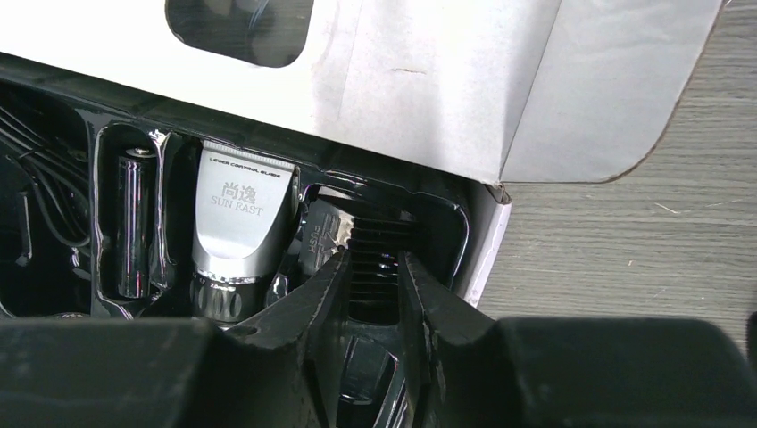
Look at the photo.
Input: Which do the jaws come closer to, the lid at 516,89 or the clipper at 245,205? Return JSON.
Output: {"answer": "clipper"}
